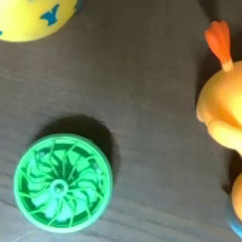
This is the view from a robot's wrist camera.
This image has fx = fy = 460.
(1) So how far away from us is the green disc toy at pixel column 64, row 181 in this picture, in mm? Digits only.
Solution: 244
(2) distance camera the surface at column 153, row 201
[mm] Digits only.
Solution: 271
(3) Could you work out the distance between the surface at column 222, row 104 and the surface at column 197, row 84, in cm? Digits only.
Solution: 4.3
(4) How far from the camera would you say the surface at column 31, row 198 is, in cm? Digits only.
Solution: 24.6
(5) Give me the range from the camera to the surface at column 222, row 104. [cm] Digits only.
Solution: 22.8
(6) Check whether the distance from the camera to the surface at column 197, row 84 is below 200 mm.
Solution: no
